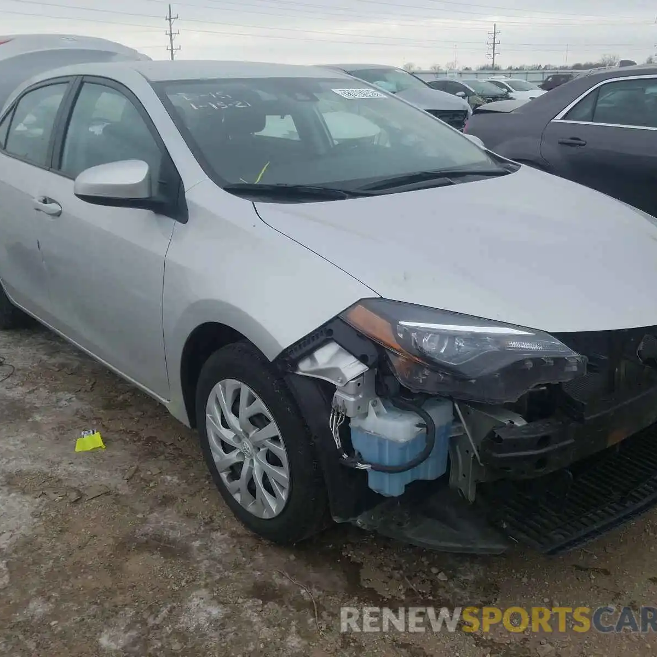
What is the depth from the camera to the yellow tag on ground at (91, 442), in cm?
326.4
